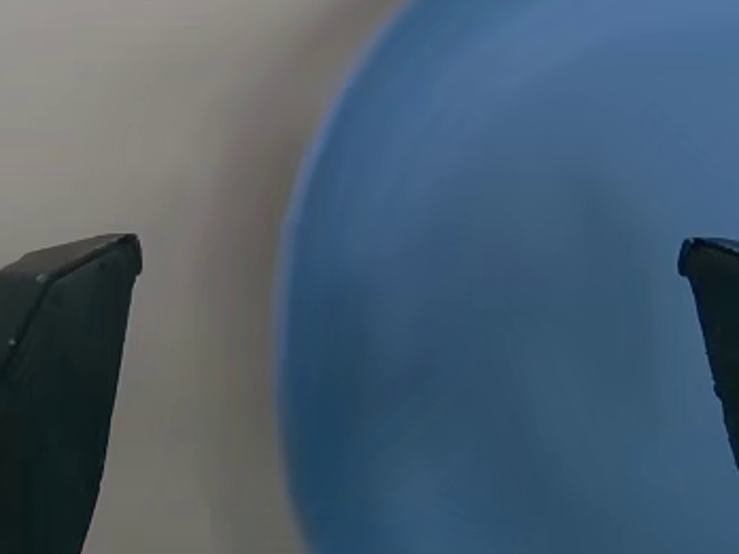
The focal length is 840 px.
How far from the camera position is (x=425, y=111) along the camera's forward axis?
0.14 m

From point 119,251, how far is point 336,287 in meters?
0.04

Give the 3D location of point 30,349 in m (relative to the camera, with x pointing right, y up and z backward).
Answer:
(-0.029, -0.006, -0.072)

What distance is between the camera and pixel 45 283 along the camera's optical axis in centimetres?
7.9

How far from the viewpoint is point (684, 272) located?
4.20 inches

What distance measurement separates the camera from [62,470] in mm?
76

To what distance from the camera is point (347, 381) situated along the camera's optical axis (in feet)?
0.42

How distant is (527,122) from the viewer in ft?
0.47

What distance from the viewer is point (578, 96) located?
145 mm

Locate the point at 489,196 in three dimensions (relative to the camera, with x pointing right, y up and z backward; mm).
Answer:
(20, 14, -140)

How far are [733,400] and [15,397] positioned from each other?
7.4 cm

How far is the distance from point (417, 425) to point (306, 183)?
0.135ft

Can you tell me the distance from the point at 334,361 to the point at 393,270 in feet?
0.06

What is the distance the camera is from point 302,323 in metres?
0.13

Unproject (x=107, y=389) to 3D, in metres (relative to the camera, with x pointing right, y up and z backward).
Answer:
(-0.028, -0.012, -0.089)

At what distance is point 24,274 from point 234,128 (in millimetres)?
69

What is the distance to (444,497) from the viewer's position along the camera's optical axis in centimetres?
12.5
